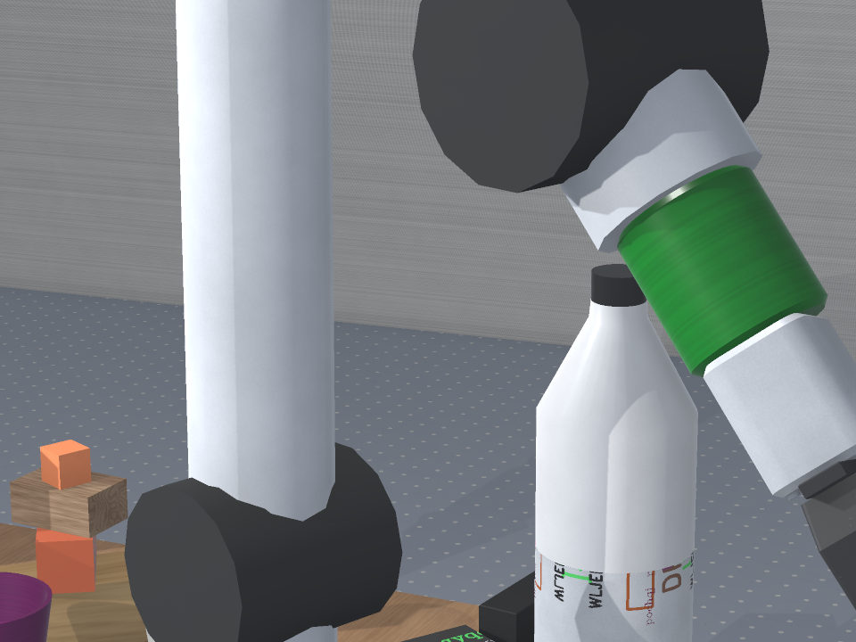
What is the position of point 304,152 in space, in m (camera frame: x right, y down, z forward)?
(-0.058, -0.079, 1.108)

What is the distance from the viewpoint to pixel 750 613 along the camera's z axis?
3362mm

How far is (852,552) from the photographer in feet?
2.756

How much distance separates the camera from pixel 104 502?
1.532 m

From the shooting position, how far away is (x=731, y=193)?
2.914ft

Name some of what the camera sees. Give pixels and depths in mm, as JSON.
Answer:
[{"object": "block", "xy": [65, 464], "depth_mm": 1528}]

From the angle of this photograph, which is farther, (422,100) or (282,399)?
(282,399)

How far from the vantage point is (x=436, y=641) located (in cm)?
149.6

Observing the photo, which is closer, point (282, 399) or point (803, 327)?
point (803, 327)

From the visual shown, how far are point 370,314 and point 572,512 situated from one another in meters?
3.556

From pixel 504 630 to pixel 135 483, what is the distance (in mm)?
2441

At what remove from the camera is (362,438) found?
4.122 m

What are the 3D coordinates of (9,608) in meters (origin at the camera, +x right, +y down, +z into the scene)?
(-0.261, 0.180, 1.474)

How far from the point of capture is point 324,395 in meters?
1.150

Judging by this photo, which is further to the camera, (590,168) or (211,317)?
(211,317)

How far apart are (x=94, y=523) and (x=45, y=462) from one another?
0.174 ft

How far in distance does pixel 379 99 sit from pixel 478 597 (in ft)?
5.007

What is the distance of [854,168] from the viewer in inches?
171.91
